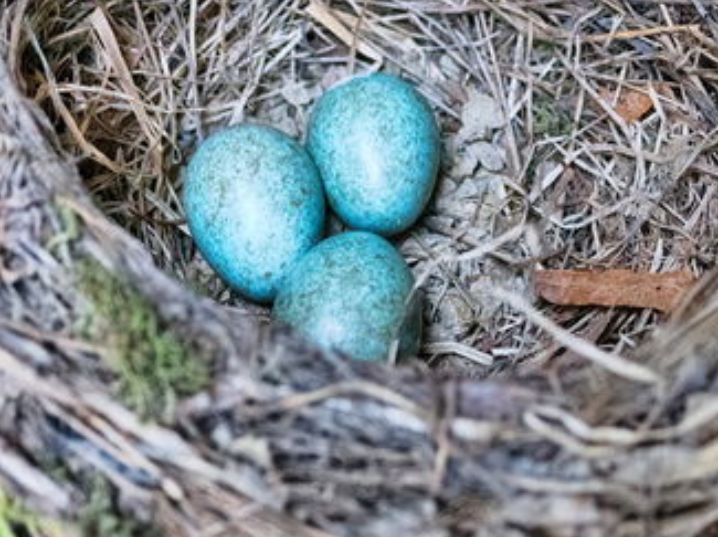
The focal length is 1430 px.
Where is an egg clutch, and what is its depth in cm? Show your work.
Location: (290, 213)
Edge pixels: (312, 339), (339, 85)
Apparent size = sqrt((339 - 312)^2 + (339 - 85)^2) = 255 px
Actual size: about 4.0 cm
Distance from the camera = focal length * actual size / apparent size = 1430 * 4.0 / 255 = 22.4 cm
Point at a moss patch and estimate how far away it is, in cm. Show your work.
Location: (138, 343)
Edge pixels: (78, 259), (175, 401)
Apparent size = sqrt((175 - 78)^2 + (401 - 259)^2) = 172 px
Actual size: about 2.2 cm
Distance from the camera = focal length * actual size / apparent size = 1430 * 2.2 / 172 = 18.3 cm
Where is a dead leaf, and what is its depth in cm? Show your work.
Location: (613, 288)
Edge pixels: (535, 286), (688, 288)
Apparent size = sqrt((688 - 535)^2 + (288 - 286)^2) = 153 px
Actual size: about 2.4 cm
Distance from the camera = focal length * actual size / apparent size = 1430 * 2.4 / 153 = 22.4 cm
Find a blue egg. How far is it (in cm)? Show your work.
Location: (252, 206)
Edge pixels: (246, 124), (261, 301)
Apparent size = sqrt((261 - 246)^2 + (301 - 124)^2) = 178 px
Actual size: about 2.8 cm
Distance from the camera = focal length * actual size / apparent size = 1430 * 2.8 / 178 = 22.5 cm
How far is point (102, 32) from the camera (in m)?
0.23
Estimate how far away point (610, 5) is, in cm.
23.9
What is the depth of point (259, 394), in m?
0.18
